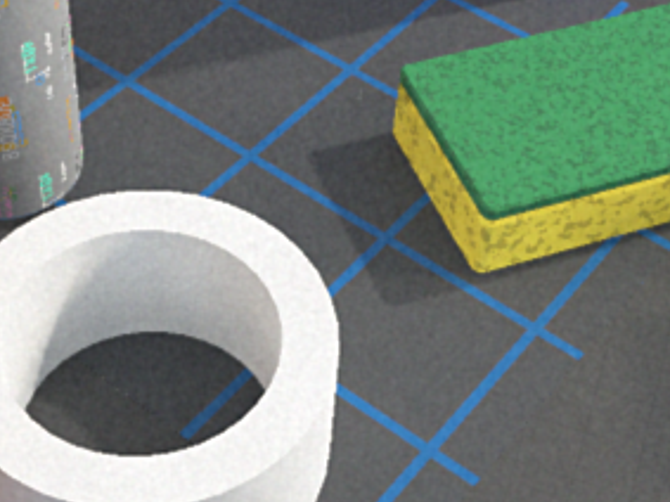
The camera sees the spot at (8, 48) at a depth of 421mm.
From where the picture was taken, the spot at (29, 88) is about 437mm away.
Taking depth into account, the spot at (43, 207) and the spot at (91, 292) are 58mm apart.
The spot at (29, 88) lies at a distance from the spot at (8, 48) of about 19mm.
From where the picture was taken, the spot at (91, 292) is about 431mm away.
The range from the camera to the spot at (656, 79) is 494mm.
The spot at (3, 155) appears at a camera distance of 452mm.
